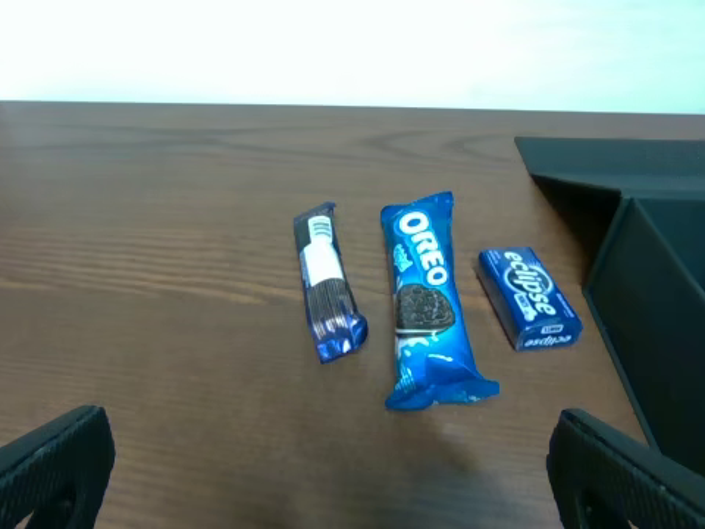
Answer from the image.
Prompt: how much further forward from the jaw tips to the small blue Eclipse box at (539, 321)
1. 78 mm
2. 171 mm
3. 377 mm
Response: 2. 171 mm

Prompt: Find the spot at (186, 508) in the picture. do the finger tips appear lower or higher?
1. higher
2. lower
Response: 1. higher

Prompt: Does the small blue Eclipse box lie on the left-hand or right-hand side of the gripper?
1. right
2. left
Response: 1. right

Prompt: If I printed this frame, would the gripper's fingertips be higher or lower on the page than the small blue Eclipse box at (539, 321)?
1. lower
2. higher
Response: 1. lower

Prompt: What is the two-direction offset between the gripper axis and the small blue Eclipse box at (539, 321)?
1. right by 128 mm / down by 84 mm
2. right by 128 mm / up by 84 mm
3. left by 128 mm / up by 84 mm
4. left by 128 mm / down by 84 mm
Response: 1. right by 128 mm / down by 84 mm

